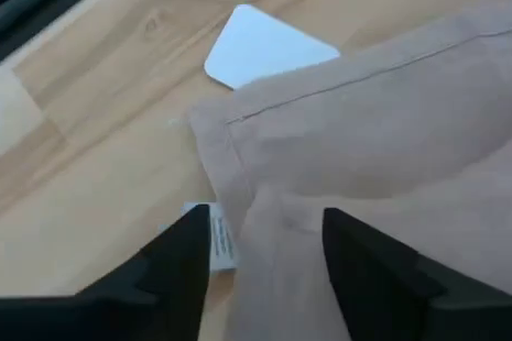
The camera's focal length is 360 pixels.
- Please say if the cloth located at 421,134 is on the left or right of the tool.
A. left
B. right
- B
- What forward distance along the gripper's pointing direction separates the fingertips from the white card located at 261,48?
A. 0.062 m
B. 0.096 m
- A
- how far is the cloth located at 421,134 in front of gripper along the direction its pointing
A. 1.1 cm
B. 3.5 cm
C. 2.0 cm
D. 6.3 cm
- B
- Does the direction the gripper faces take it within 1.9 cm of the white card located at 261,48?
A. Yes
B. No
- B
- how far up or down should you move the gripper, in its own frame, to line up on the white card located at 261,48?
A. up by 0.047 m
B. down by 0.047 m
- A
